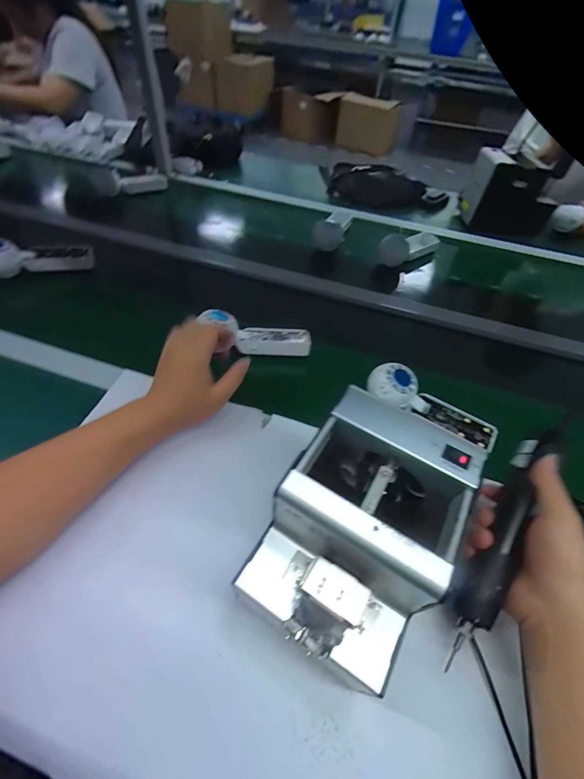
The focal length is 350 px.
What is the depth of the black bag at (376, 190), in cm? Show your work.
Edges: (325, 189), (449, 196)
Physical span ≈ 36.0 cm
Span in the image = √((449 − 325)² + (196 − 189)²) = 124 px
Depth = focal length × physical span / span in the image = 350 × 36.0 / 124 = 101.6 cm
